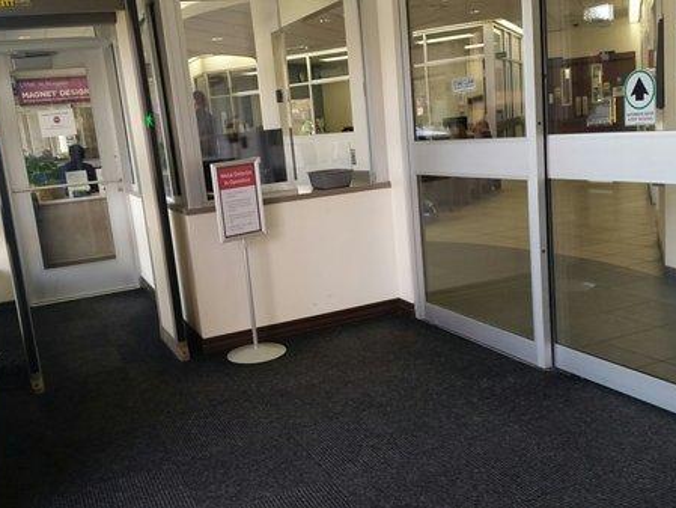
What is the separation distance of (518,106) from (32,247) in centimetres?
456

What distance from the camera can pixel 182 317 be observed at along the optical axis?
442 cm

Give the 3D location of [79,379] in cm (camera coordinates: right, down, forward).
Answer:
(-160, 77, 423)

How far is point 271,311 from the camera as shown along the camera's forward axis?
15.4ft

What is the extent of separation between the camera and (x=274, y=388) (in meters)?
3.83

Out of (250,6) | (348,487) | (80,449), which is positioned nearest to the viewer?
(348,487)

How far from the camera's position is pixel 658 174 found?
299 cm

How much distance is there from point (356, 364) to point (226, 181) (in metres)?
1.34

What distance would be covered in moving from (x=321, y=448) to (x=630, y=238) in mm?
1811

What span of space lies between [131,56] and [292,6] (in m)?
1.55

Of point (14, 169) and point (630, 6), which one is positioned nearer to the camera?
point (630, 6)

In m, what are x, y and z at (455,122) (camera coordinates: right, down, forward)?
(0.72, -0.80, 4.26)

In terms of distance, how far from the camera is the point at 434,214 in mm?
4647

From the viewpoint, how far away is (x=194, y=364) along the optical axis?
14.2 ft

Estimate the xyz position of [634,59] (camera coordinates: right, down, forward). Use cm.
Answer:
(127, -83, 300)

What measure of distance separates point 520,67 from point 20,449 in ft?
10.3

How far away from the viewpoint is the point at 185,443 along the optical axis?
10.6 feet

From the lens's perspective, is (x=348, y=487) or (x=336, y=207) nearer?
(x=348, y=487)

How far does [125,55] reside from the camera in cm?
439

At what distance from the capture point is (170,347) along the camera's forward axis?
4.61 meters

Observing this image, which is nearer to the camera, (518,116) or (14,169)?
(518,116)

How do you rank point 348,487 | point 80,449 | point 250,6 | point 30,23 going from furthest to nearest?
point 250,6 > point 30,23 > point 80,449 > point 348,487

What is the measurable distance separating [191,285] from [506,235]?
79.2 inches
